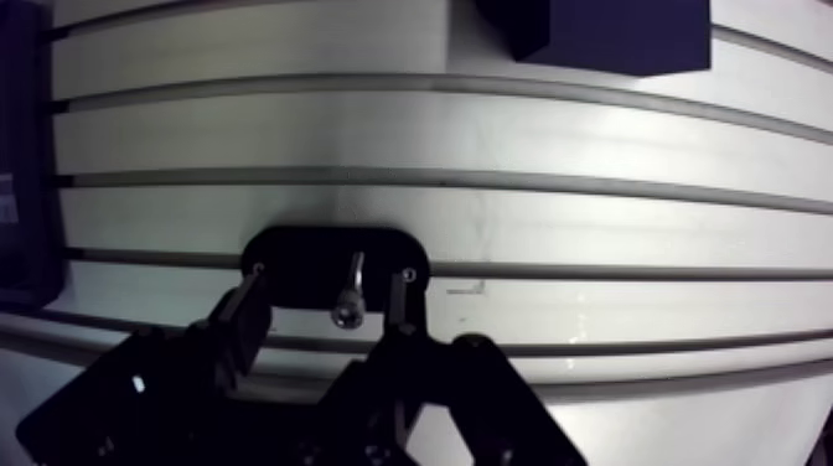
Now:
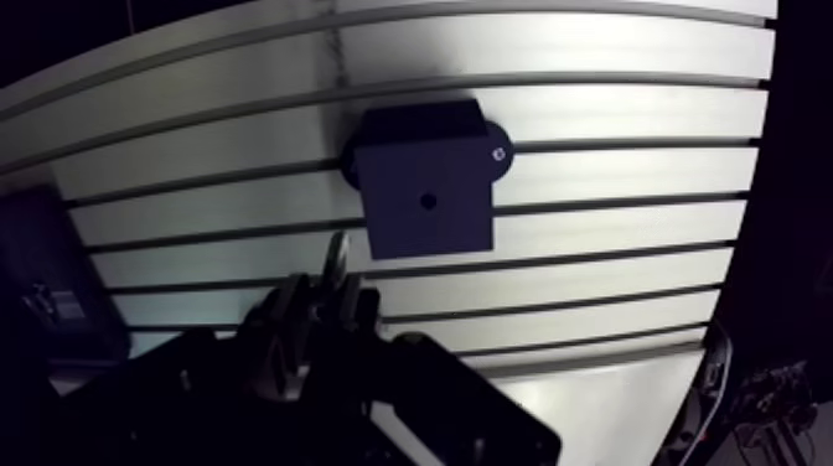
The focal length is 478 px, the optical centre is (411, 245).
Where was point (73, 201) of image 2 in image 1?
[64, 29]
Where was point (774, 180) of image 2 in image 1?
hidden
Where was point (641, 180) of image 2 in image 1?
[800, 101]
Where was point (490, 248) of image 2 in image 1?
[707, 63]
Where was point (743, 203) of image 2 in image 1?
out of view
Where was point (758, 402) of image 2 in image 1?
out of view
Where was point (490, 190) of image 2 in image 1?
out of view
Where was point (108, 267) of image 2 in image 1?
[71, 136]
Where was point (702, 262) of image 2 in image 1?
out of view
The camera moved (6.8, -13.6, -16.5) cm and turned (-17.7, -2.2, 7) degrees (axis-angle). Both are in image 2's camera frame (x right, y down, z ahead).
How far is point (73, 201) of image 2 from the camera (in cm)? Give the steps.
Match in image 1: (64, 29)
Lens distortion: too large to triangulate
Depth by eye ≈ 35.5 cm
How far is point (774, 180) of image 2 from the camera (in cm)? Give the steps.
Match in image 1: hidden, so can't triangulate
Depth by eye ≈ 131.9 cm
